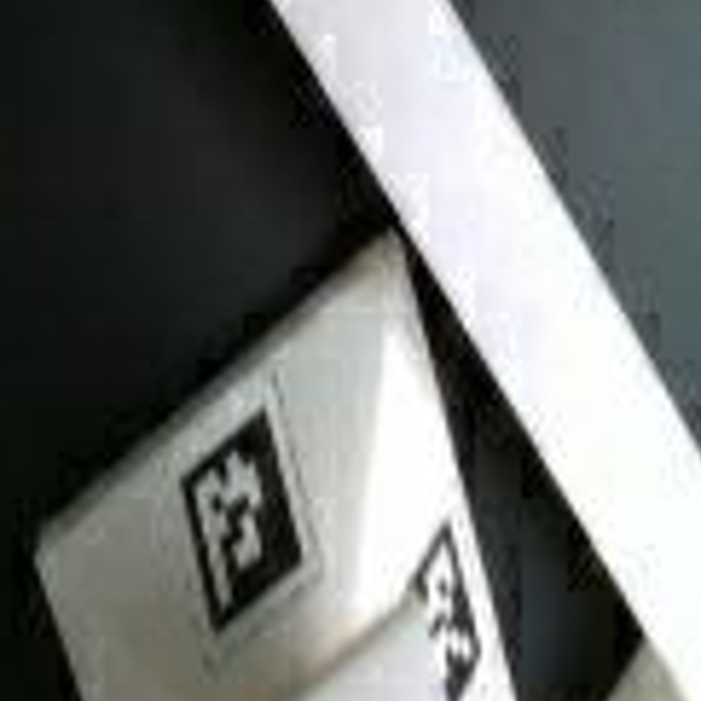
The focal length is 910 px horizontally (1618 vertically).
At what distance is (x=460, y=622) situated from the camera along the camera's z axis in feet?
0.623

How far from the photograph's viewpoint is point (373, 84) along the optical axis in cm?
16.0

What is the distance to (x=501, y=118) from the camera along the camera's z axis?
0.539 feet

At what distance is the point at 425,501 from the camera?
18.5 cm

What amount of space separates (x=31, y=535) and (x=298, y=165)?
2.88 inches

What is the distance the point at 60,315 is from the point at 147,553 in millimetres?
34

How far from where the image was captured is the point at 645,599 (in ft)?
0.599

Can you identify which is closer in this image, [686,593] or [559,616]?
[686,593]

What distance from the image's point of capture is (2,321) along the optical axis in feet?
0.607

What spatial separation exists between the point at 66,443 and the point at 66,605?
2.0cm

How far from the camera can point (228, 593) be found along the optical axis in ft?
0.601

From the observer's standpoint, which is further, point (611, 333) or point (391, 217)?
point (391, 217)

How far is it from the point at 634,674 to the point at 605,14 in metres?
0.081

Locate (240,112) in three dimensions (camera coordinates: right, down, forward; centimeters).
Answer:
(-2.3, -2.7, 18.7)

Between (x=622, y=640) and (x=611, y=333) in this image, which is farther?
(x=622, y=640)

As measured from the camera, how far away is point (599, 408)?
0.574 ft

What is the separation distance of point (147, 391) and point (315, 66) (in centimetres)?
6.0

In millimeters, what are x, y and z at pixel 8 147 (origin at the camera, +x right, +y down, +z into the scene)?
(-69, -23, 180)

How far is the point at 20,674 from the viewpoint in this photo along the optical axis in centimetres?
19.7

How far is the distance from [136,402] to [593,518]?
93 mm

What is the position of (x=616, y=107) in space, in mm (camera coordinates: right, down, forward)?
(55, -28, 199)
